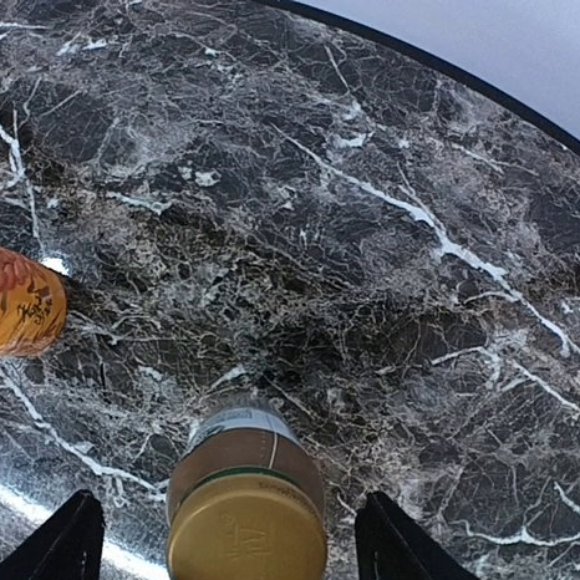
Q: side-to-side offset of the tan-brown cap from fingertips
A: right: 0.4cm
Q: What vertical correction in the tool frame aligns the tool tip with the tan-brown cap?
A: down: 0.2cm
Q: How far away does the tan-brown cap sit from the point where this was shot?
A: 9.0cm
